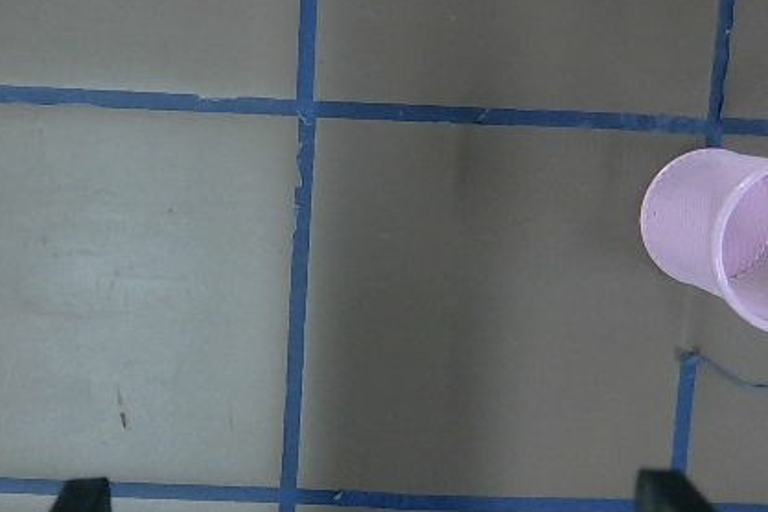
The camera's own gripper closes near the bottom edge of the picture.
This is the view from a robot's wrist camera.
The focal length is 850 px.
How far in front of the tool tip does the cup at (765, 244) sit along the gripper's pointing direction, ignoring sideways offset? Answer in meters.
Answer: About 0.354m
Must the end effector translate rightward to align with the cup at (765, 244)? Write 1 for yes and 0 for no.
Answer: 1
